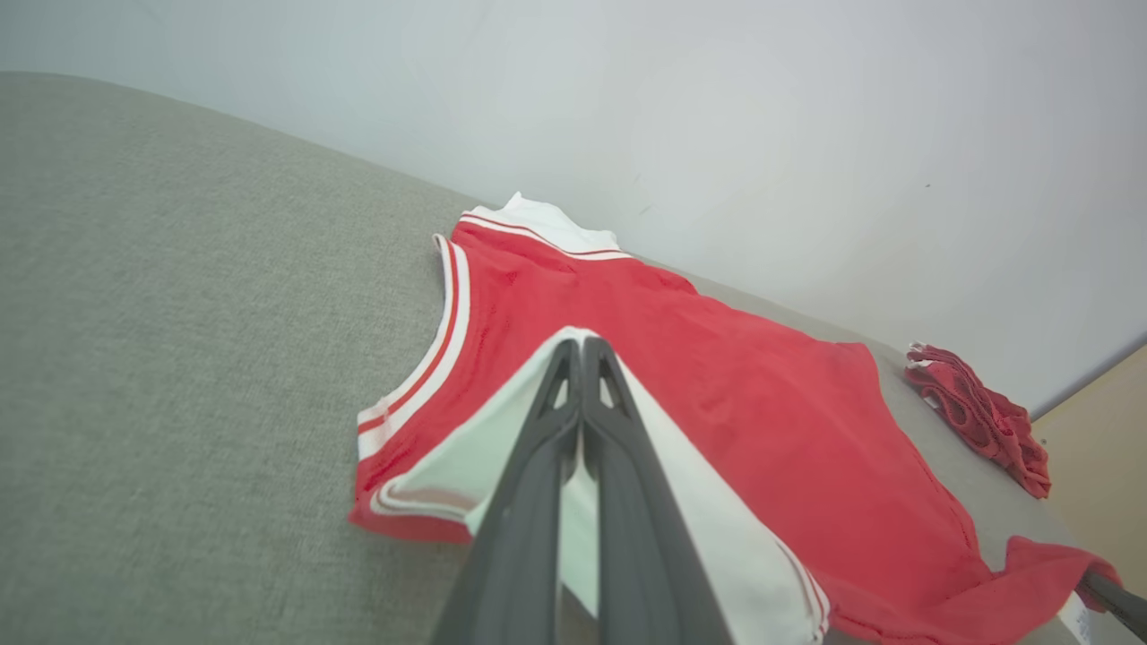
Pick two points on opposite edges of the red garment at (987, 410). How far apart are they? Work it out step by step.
Actual size ≈ 6.0 cm
Opposite edges: (965, 439), (1000, 394)
Size in pixels = √((1000 - 965)² + (439 - 394)²) = 57 px
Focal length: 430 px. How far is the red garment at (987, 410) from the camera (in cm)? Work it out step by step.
Distance = focal length × actual size / size in pixels = 430 × 6.0 / 57 = 45.3 cm
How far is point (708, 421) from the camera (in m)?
0.277
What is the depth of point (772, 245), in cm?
66.9
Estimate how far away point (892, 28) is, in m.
0.488
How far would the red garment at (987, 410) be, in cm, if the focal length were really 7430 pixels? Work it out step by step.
Distance = focal length × actual size / size in pixels = 7430 × 6.0 / 57 = 782.1 cm
